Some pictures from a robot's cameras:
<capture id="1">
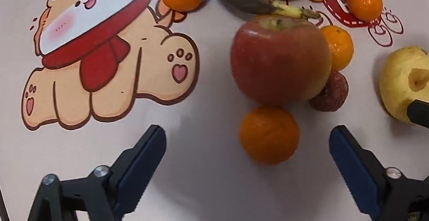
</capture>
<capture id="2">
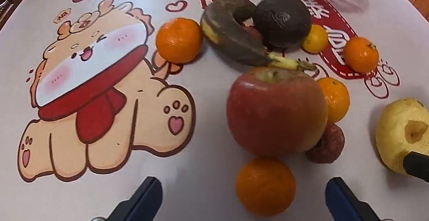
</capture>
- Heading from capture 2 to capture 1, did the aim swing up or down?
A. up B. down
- B
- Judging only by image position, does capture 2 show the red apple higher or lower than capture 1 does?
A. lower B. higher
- A
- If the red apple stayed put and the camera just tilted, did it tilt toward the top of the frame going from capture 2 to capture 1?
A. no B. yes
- A
